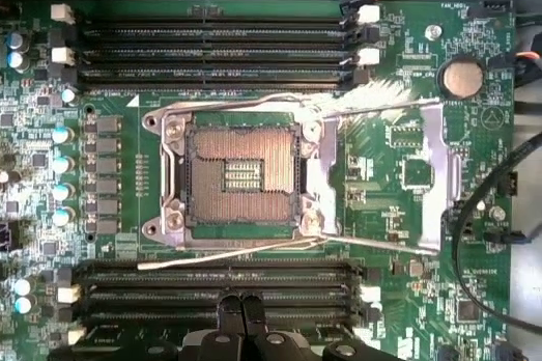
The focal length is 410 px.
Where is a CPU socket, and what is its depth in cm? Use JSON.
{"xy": [237, 176], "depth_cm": 21.1}
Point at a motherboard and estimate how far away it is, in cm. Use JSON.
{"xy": [15, 142], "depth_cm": 21.2}
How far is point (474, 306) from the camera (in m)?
0.215
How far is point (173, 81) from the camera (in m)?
0.206
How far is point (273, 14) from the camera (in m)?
0.208
